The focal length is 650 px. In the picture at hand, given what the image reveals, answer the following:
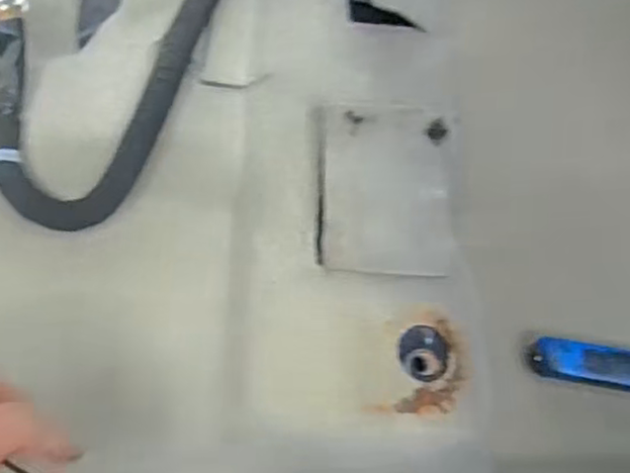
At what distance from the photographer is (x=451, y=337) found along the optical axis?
1.207 feet

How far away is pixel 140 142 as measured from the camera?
401 mm

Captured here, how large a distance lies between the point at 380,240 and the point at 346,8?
15.3 centimetres

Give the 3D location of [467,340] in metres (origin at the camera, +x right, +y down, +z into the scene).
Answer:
(0.083, 0.056, 0.369)

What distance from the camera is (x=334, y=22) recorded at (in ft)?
1.33

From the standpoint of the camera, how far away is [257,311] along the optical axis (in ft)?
1.22

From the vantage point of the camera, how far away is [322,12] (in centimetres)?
41.1

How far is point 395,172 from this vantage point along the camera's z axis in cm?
37.5

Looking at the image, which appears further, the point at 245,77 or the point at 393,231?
the point at 245,77

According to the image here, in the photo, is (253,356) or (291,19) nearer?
(253,356)

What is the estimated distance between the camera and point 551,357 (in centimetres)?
38.0

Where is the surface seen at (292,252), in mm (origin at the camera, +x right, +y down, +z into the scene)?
(-13, 8, 373)

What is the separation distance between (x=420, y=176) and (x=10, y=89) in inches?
10.64

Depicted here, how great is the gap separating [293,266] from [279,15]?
0.563 ft

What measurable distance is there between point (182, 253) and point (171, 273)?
0.01 metres

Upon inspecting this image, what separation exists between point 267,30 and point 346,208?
14.4 centimetres

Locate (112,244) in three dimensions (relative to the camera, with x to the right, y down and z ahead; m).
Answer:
(-0.130, 0.005, 0.415)

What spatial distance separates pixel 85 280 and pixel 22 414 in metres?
0.14

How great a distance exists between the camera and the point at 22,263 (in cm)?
41.0

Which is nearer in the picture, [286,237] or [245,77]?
[286,237]

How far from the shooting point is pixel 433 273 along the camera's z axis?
1.205ft
